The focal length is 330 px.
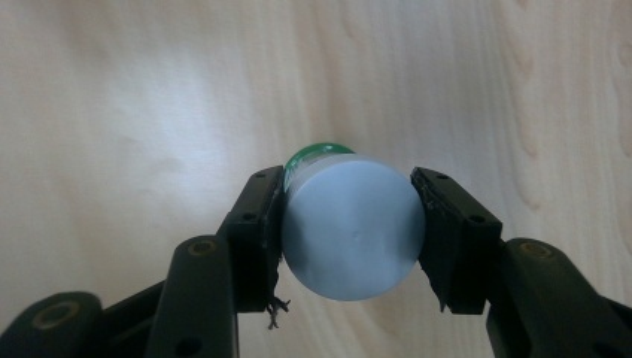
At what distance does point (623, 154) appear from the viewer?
0.628 ft

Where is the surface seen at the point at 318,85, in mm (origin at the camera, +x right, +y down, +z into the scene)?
(1, -50, 174)

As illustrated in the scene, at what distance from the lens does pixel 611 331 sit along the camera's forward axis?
49 millimetres

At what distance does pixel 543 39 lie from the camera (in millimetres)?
175

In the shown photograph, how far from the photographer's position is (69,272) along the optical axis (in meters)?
0.188

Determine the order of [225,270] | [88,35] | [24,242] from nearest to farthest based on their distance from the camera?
[225,270] → [88,35] → [24,242]

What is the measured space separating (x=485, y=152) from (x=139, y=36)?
198 mm

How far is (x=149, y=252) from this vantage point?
0.618 feet

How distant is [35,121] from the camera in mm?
169

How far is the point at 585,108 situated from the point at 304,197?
7.55 inches

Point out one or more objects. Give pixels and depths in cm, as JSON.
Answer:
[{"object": "small round white-capped green bottle", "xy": [351, 236], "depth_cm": 8.5}]

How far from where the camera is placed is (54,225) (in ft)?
0.597

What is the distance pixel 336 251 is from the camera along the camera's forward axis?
0.085 meters

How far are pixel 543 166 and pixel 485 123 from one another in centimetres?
4.6

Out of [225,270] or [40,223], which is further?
[40,223]

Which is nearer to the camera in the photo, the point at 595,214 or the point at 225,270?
the point at 225,270

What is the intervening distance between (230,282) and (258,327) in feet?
0.531

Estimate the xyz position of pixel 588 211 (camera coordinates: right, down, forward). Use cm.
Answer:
(16.8, 2.0, 19.8)
